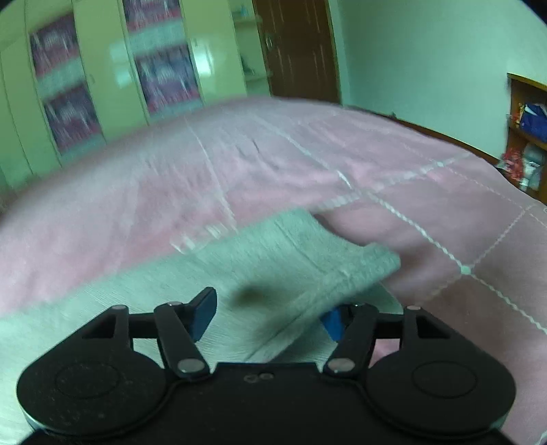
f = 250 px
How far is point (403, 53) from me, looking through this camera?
1493mm
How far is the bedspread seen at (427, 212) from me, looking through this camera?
217mm
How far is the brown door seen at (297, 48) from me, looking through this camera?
1975mm
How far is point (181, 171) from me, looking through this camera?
425mm
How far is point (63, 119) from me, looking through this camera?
1215mm
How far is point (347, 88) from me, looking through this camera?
2303mm
